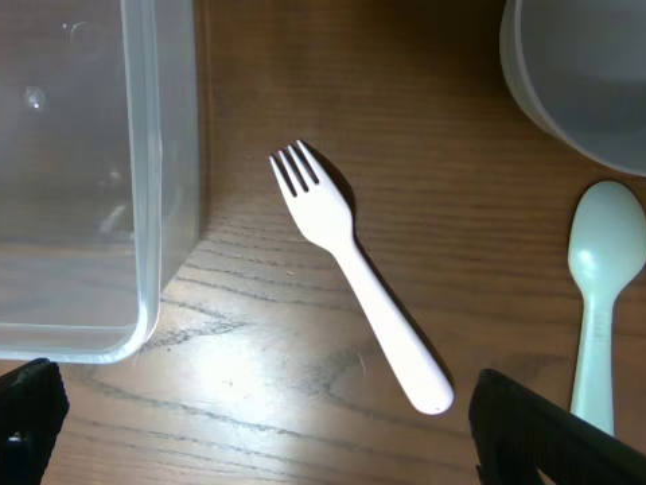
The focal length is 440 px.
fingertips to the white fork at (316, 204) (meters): 0.13
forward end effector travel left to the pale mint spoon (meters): 0.11
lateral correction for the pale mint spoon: right
